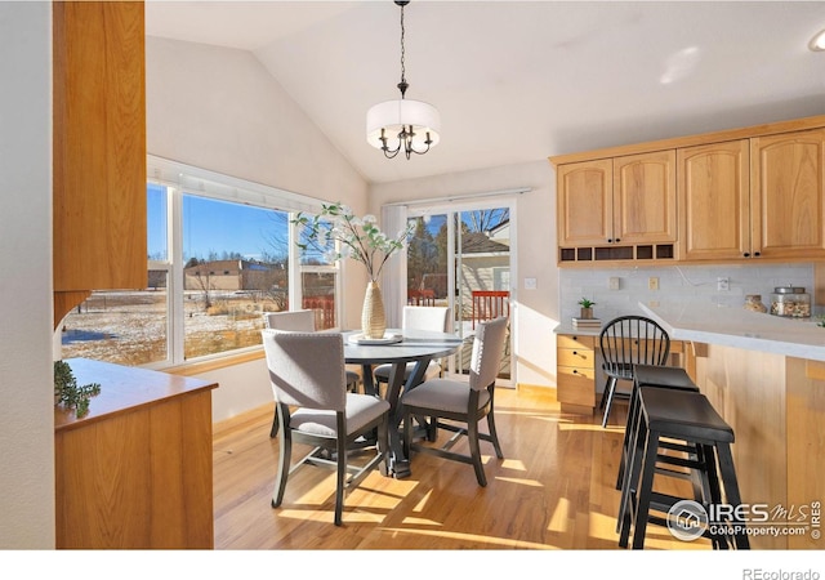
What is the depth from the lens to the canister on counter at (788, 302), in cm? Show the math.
Edge pixels: (771, 302), (811, 302)
True size parallel to the image plane ≈ 29.3 cm
Size in pixels = 811 - 771 = 40 px
Focal length ≈ 400 px
Depth = focal length × true size / size in pixels = 400 × 29.3 / 40 = 293.0 cm
